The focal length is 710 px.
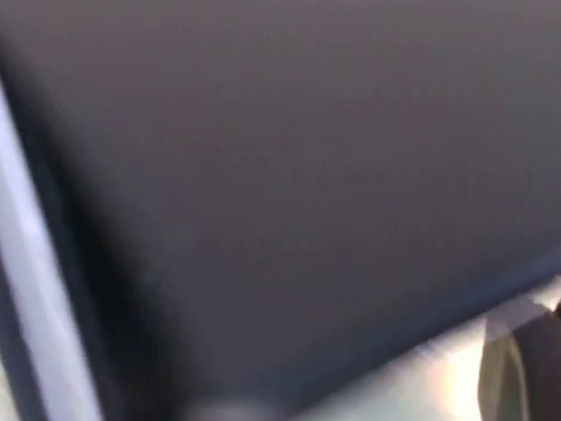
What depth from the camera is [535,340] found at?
0.096 meters

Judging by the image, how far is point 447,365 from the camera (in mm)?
125

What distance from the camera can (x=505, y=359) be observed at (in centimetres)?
10.6

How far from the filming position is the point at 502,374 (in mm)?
108

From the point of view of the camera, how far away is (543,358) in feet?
0.296

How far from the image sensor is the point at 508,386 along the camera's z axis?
0.347ft

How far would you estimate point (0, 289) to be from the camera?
9.7 cm

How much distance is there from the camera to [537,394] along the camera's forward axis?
8.6 cm
